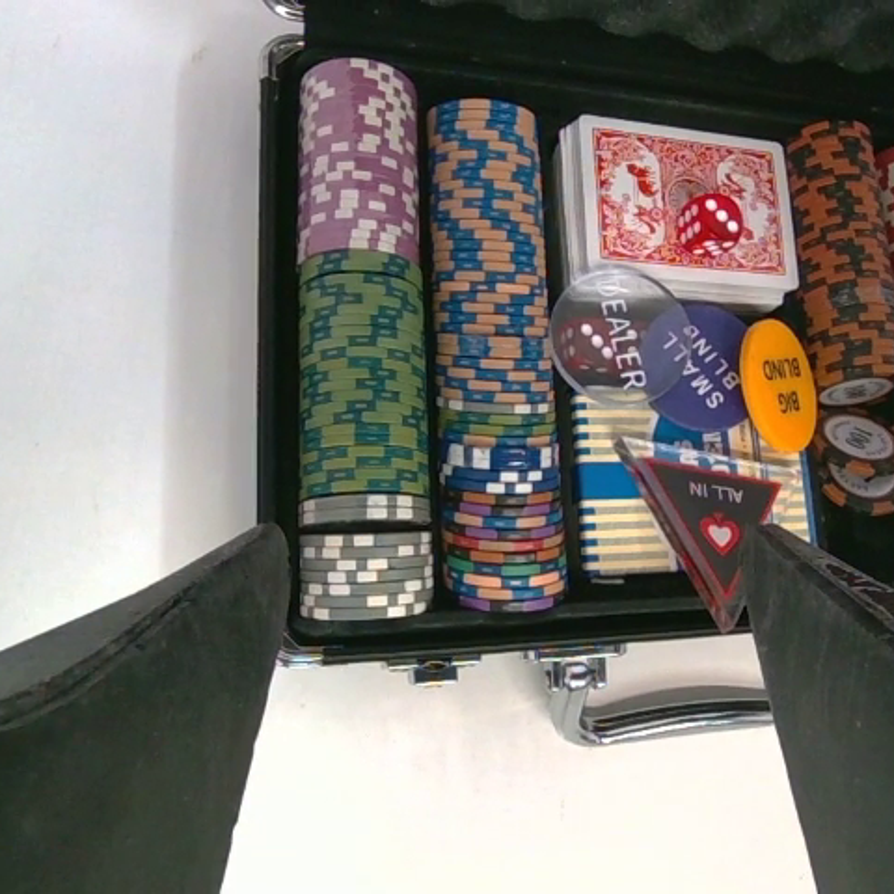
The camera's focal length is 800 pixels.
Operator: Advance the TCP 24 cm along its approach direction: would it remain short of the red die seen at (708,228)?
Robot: no
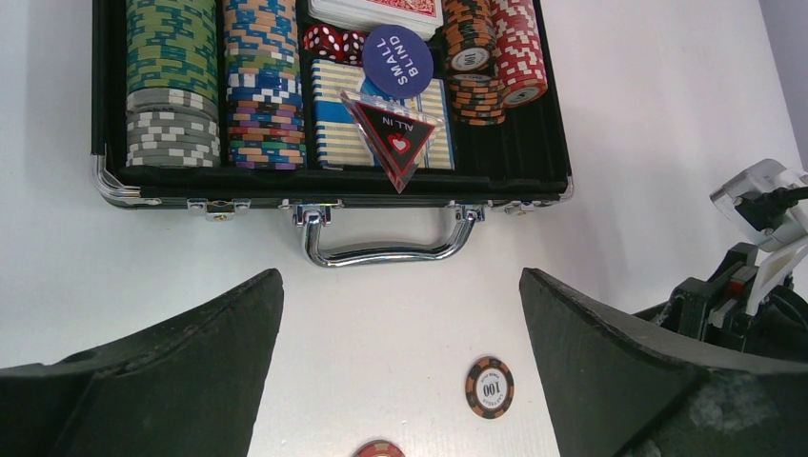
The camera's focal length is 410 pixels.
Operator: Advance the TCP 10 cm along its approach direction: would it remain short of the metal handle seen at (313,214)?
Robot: no
